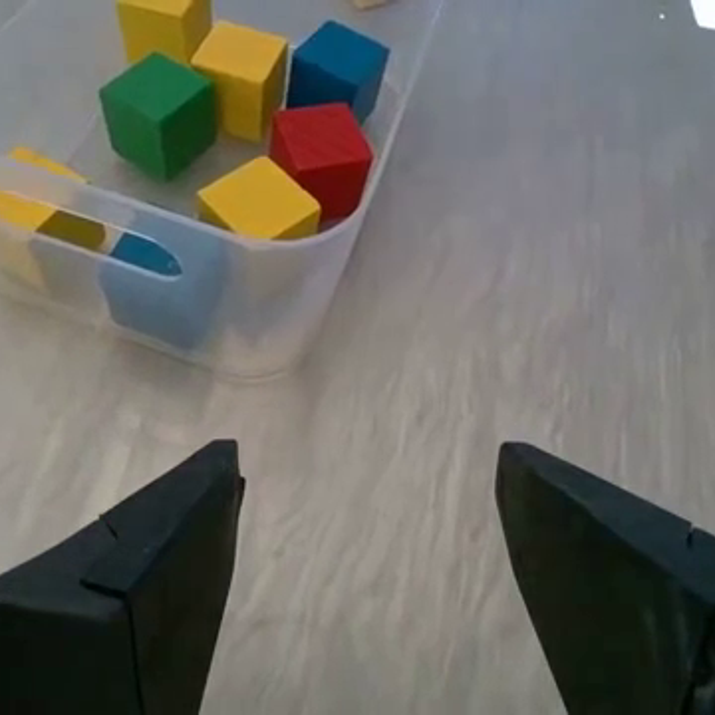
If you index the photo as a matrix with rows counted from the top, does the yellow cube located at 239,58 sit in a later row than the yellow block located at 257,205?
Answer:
No
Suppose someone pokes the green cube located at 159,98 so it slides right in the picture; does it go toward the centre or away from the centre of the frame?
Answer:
Toward the centre
